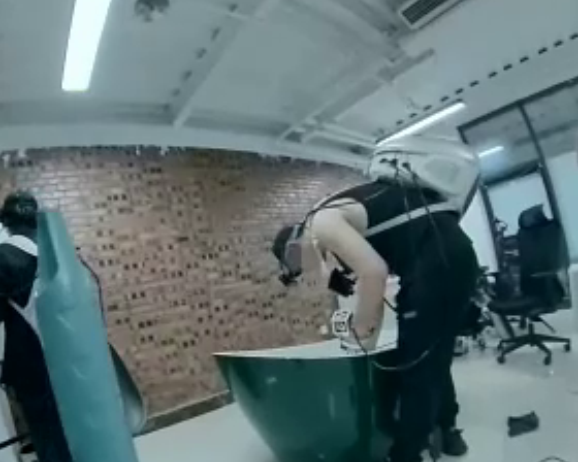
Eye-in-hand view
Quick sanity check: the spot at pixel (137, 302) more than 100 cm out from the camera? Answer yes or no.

yes

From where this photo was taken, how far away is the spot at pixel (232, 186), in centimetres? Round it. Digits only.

312

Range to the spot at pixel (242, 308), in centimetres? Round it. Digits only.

276

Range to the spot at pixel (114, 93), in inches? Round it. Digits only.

95

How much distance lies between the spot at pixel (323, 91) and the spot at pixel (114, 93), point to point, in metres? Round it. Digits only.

2.07

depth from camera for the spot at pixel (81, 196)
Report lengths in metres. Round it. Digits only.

2.06

